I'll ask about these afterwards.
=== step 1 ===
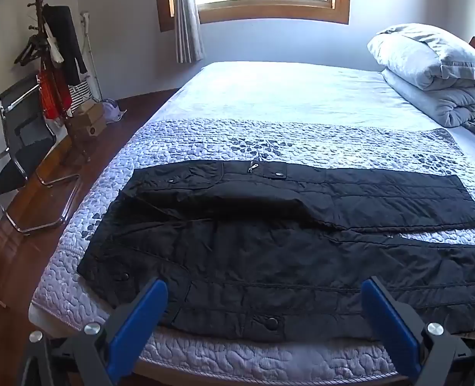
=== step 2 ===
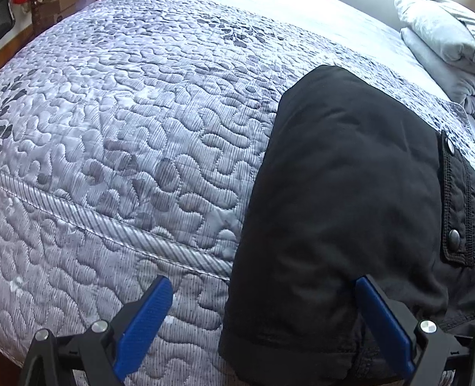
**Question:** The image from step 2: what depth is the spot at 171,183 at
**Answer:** ~0.190 m

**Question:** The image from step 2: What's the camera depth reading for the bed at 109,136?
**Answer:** ~0.199 m

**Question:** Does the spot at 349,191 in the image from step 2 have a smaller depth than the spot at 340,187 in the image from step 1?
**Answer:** yes

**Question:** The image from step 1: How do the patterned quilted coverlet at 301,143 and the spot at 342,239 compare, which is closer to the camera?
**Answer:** the spot at 342,239

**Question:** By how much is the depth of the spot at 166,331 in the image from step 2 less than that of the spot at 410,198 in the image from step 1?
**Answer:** 0.339 m

